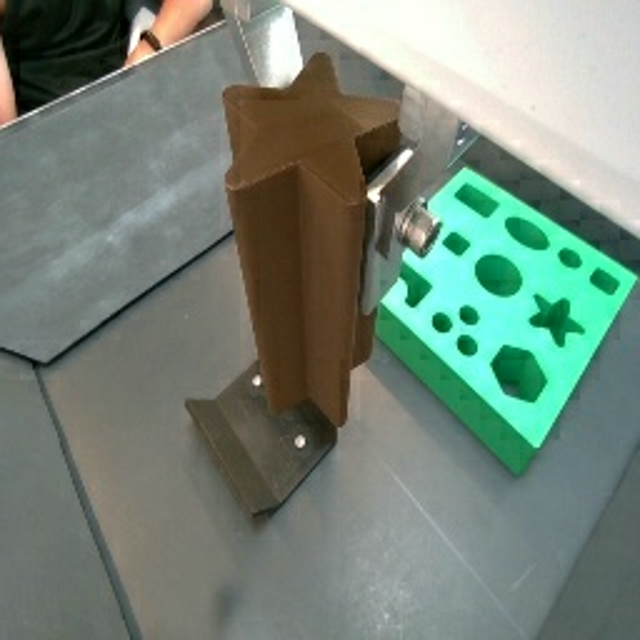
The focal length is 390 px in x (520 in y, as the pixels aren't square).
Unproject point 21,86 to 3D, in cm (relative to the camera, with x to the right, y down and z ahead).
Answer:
(-59.0, -35.5, 78.2)

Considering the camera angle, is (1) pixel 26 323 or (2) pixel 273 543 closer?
(2) pixel 273 543

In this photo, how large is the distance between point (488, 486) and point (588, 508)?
0.09 m

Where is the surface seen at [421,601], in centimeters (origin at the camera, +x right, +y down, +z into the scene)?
(9.5, 18.4, 33.8)

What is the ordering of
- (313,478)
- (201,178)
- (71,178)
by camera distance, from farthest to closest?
(201,178) → (71,178) → (313,478)

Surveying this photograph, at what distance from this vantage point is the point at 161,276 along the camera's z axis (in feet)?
1.75

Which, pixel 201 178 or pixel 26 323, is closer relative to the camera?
pixel 26 323

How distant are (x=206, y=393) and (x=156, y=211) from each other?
0.710ft

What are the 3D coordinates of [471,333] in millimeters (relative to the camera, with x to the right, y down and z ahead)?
(168, 11, 411)

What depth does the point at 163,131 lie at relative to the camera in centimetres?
54.3

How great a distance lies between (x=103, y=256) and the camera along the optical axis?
1.657 ft

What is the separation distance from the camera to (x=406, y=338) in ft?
1.42

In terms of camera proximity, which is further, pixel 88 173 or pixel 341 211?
pixel 88 173

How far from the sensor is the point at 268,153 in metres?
0.10

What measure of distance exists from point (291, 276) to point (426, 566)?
314mm

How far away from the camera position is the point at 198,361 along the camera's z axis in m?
0.47

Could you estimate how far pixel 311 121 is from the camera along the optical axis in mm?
109

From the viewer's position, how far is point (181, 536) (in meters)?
0.37

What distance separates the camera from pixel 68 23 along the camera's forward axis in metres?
0.80

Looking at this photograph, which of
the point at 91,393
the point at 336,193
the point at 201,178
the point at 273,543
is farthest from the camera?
the point at 201,178

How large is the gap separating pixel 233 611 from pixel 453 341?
28.7cm

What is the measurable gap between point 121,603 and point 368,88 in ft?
2.16

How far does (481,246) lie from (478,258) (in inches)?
0.69
